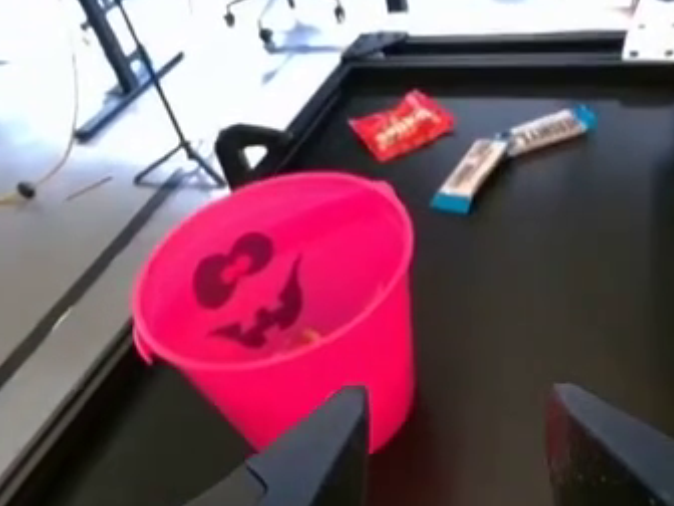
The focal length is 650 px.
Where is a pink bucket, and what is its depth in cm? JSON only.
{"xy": [277, 302], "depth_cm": 42.5}
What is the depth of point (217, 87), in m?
2.816
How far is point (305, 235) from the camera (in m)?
0.402
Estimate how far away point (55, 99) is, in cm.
304.9
